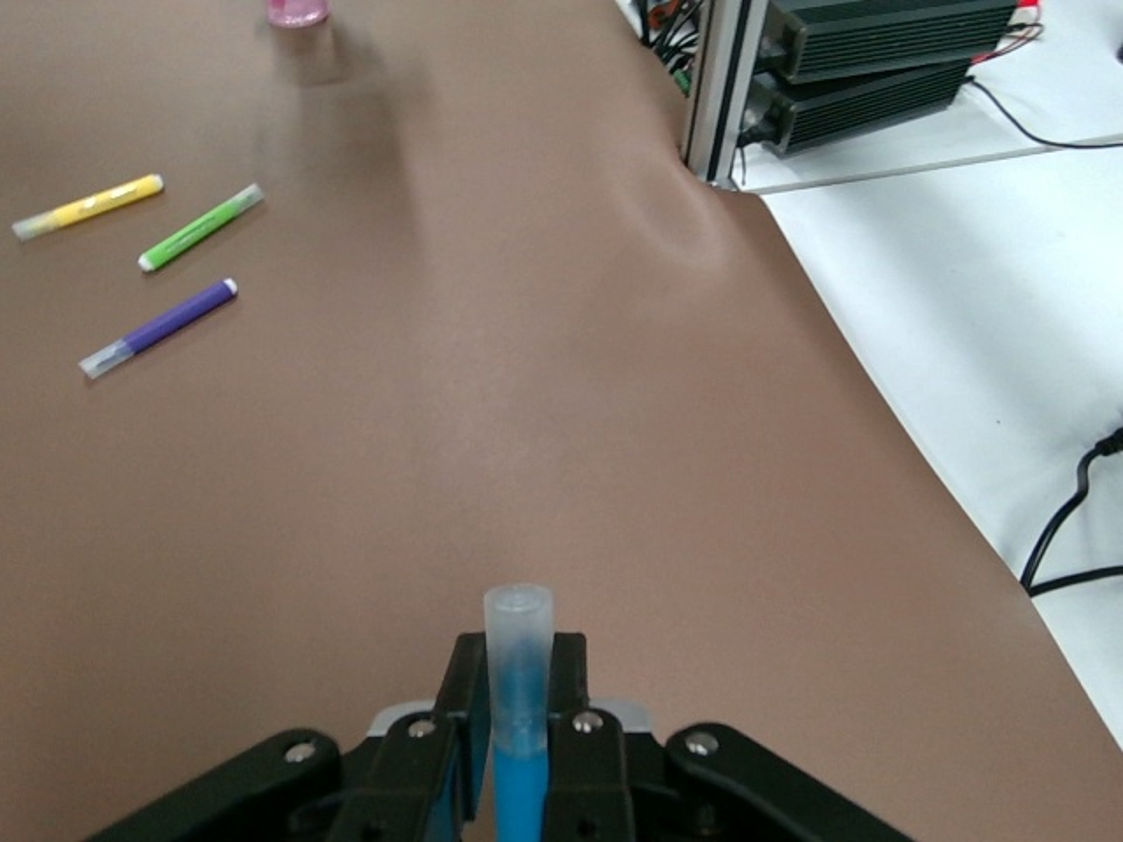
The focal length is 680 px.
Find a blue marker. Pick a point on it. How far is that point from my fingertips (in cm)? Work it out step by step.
Where the fingertips would meet: pixel (520, 671), depth ~ 16.4 cm
Blue marker: pixel (223, 290), depth ~ 56.6 cm
Forward = object depth - fingertip depth = 56.6 - 16.4 = 40.2 cm
Right of the fingertips ~ -27.6 cm
Down from the fingertips ~ -17.2 cm
Distance = sqrt(forward**2 + right**2 + down**2) = sqrt(40.2**2 + (-27.6)**2 + (-17.2)**2) = 51.7 cm
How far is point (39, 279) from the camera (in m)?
0.586
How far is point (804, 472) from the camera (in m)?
0.475
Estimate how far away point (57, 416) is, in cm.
50.1
